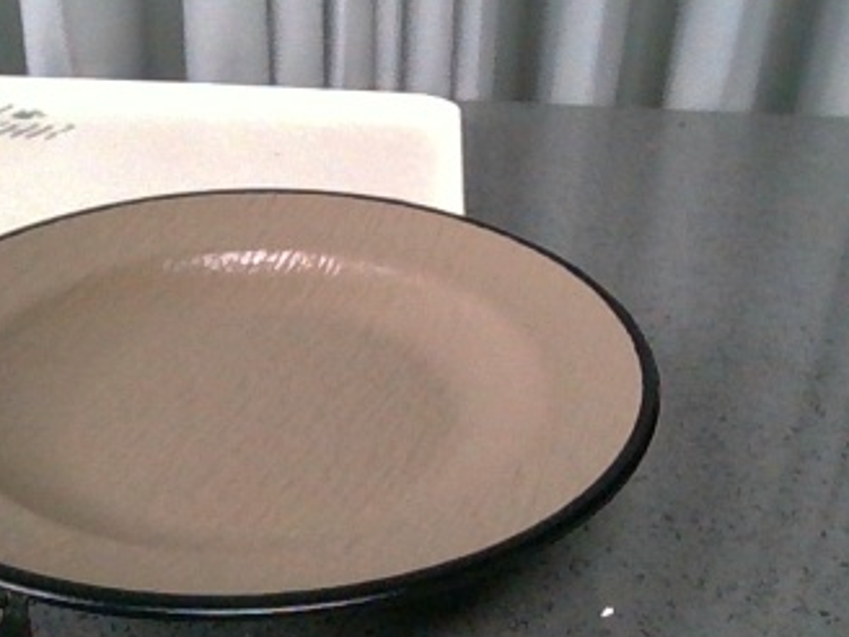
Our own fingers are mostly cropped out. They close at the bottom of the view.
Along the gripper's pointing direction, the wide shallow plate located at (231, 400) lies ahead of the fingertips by 0.21 meters.
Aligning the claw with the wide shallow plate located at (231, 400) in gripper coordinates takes 0.04 meters left and 0.10 meters down.
